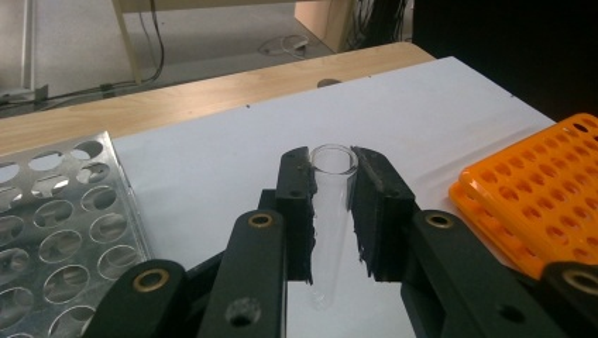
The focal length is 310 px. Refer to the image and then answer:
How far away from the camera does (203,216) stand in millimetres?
271

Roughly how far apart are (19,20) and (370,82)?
2.253 meters

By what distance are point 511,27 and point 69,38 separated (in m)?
2.080

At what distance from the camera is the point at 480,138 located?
39.2 cm

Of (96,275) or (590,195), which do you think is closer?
(96,275)

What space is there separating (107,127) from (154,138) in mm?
78

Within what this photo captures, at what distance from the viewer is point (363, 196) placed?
0.308ft

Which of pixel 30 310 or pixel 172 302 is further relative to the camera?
pixel 30 310

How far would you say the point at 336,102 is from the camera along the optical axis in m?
0.408

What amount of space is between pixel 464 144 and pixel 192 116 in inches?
13.52

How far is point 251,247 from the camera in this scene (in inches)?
2.54

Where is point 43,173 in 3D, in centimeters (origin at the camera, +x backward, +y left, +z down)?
(-19.3, 16.3, 0.3)

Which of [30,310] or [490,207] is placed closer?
[30,310]

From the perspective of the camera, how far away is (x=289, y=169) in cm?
9.4

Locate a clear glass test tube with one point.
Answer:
[329, 211]

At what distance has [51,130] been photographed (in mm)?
342

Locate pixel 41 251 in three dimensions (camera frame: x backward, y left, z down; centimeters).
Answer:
(-16.1, 13.6, 4.4)

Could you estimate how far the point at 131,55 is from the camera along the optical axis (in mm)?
1408
